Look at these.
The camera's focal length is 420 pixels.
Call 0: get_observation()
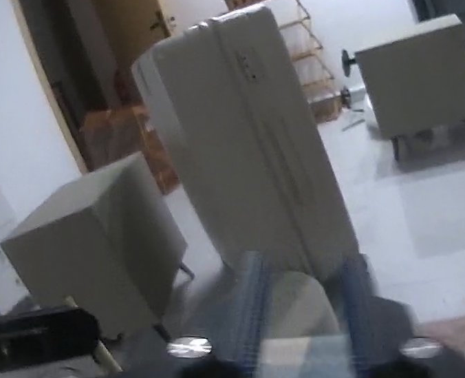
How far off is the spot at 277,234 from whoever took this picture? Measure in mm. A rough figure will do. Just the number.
968
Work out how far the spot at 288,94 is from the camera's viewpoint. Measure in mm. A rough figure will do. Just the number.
902
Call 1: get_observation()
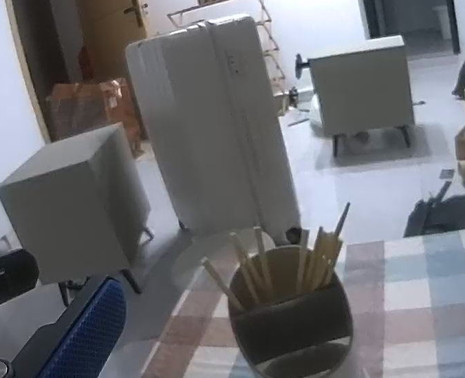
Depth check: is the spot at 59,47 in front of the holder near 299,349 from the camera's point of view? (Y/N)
N.
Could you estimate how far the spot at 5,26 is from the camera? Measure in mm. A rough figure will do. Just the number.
2340
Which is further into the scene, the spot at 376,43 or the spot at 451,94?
spot at 451,94
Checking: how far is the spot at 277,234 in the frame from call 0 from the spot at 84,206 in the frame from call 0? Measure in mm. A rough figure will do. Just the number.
471
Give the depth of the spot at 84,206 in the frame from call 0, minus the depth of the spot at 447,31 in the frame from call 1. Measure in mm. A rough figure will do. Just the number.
-2263
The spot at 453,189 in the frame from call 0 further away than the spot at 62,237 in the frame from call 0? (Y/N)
Y.
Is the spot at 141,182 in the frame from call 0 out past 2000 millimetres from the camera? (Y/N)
N.
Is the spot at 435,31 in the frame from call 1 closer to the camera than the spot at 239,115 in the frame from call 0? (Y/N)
N.
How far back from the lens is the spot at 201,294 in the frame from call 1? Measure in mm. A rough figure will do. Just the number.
683
